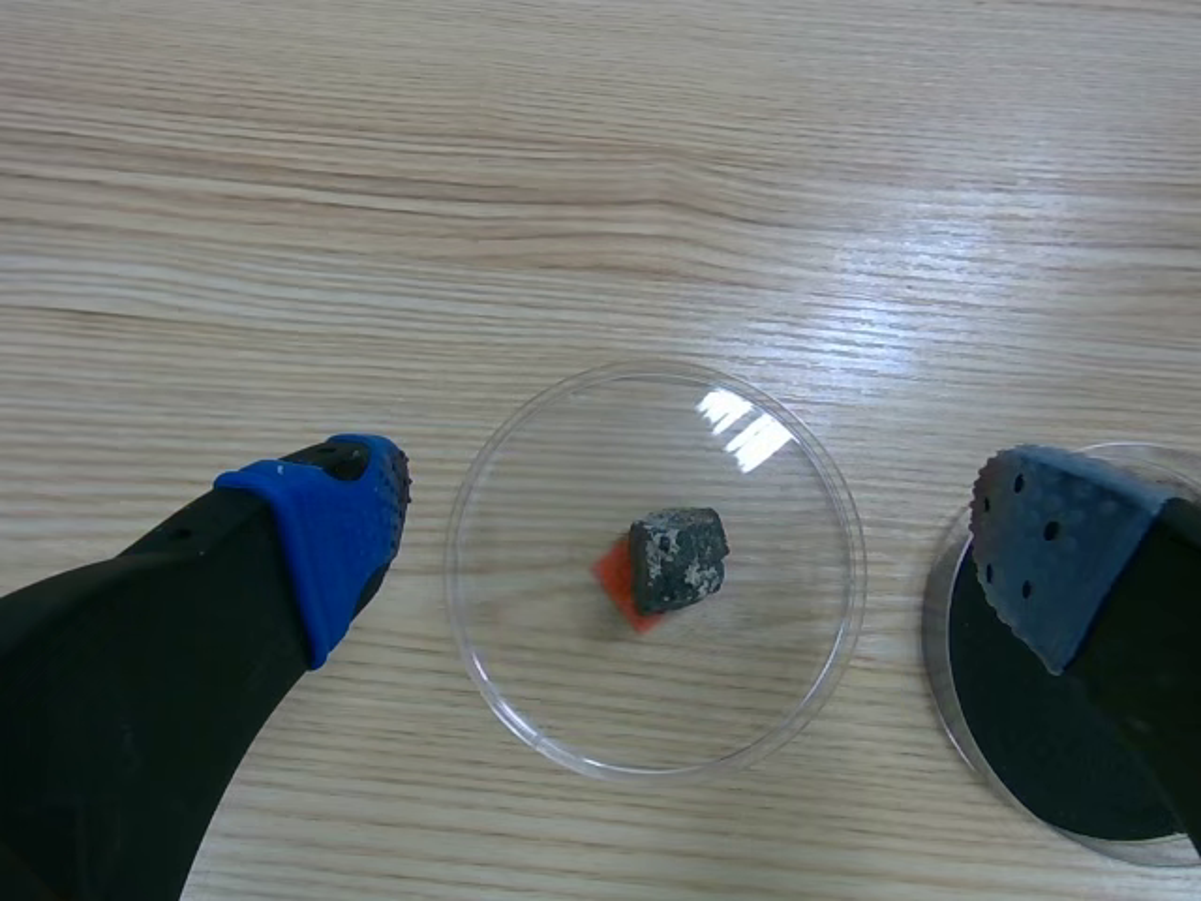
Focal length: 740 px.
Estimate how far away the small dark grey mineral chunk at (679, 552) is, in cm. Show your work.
Actual size ≈ 2.2 cm
Edges: (676, 508), (683, 608)
Size in pixels = √((683 - 676)² + (608 - 508)²) = 100 px
Depth = focal length × actual size / size in pixels = 740 × 2.2 / 100 = 16.3 cm
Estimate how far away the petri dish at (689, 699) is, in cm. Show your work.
Actual size ≈ 9.9 cm
Edges: (447, 571), (864, 571)
Size in pixels = 864 - 447 = 417 px
Depth = focal length × actual size / size in pixels = 740 × 9.9 / 417 = 17.6 cm
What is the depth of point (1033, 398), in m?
0.188
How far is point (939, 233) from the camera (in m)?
0.196
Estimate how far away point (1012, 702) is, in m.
0.156
